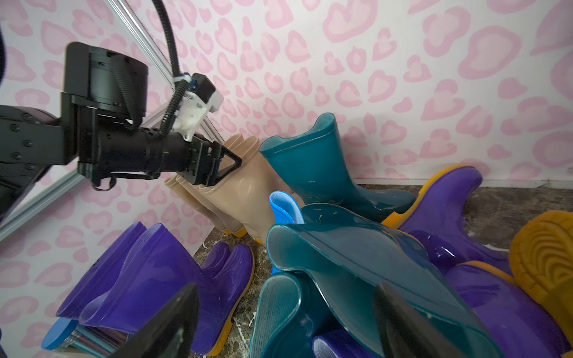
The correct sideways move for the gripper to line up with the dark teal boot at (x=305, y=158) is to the right.
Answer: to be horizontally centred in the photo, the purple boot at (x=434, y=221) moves left.
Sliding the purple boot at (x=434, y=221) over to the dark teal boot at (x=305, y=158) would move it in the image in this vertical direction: up.
